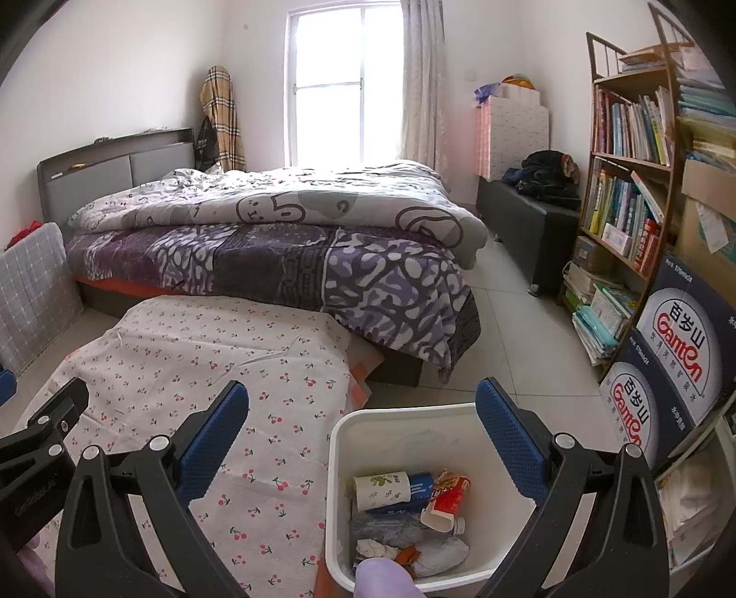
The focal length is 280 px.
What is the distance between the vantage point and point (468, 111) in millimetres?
1826

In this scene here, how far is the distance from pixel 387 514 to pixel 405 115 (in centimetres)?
248.3

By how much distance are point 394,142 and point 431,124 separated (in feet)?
1.244

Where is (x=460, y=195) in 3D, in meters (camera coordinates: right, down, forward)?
(0.845, -0.947, 2.224)

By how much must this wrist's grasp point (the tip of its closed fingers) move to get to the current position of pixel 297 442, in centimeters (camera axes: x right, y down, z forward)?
(-7.4, 11.7, 15.7)

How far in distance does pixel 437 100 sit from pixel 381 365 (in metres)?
2.203

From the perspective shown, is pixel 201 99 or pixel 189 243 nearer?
pixel 189 243

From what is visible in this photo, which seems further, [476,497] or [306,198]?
[306,198]

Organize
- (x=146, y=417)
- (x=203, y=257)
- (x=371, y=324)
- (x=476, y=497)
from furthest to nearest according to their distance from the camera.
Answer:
(x=203, y=257) → (x=371, y=324) → (x=476, y=497) → (x=146, y=417)

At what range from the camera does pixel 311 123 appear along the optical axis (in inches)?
88.23

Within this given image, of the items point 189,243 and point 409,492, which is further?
point 189,243

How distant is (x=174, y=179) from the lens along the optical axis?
1561 millimetres

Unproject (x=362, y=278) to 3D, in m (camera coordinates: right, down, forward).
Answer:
(0.001, -0.049, 0.513)

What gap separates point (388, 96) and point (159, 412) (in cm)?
262.5

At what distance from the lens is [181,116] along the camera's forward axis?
5.557 feet

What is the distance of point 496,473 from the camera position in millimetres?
298

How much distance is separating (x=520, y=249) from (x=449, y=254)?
85.3 cm

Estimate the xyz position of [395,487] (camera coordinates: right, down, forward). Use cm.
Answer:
(4.7, 26.3, 34.6)

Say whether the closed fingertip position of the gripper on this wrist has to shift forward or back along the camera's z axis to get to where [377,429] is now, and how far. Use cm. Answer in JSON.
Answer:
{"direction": "forward", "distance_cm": 20.2}

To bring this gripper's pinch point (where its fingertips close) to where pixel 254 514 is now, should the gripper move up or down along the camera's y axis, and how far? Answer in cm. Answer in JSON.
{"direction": "down", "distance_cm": 17.1}

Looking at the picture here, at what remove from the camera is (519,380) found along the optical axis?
698 mm

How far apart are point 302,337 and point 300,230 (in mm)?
290

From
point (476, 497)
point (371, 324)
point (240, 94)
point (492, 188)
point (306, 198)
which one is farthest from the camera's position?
point (240, 94)

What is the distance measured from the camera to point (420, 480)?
0.377 meters

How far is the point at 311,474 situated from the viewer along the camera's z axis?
25.3 centimetres

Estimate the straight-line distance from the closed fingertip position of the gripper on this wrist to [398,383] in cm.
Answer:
59.6

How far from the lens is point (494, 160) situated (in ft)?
5.211
